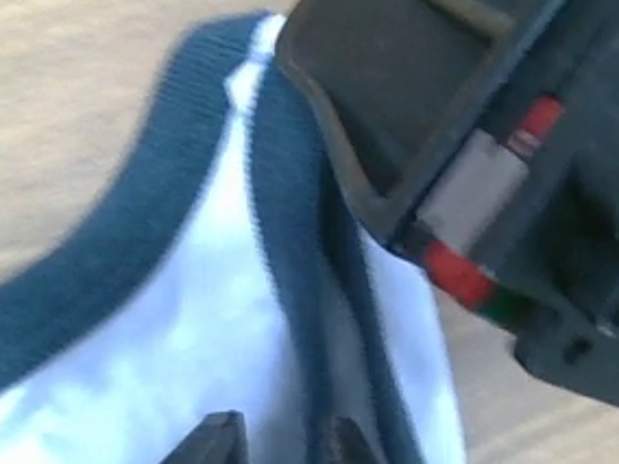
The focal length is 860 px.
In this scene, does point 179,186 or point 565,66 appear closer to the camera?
point 565,66

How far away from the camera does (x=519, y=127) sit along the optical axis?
0.074 metres

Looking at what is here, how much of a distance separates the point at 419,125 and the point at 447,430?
83 mm

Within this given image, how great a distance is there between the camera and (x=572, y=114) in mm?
64

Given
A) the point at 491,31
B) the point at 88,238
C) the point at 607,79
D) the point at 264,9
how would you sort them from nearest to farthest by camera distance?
the point at 607,79 → the point at 491,31 → the point at 88,238 → the point at 264,9

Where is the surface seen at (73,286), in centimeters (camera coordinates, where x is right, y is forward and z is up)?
(-4.3, 15.6, -1.0)

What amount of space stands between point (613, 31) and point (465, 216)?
0.057 ft

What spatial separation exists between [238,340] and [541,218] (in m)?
0.106

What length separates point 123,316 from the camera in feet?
0.522

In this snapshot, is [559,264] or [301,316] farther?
[301,316]

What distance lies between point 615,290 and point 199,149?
0.116m

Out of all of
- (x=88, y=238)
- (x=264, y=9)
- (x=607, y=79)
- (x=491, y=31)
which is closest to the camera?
(x=607, y=79)

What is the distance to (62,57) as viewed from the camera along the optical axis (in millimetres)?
169

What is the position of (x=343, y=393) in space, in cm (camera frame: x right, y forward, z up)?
(0.7, 16.8, -3.2)

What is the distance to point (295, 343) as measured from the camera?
0.545 ft

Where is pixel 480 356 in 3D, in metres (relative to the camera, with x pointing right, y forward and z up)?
(0.037, 0.183, -0.027)

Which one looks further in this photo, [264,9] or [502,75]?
[264,9]

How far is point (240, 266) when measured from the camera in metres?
0.167

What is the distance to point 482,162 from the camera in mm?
71

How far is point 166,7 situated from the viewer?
0.178 metres

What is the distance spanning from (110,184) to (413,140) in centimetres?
7.9

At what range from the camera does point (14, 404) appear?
0.149 meters
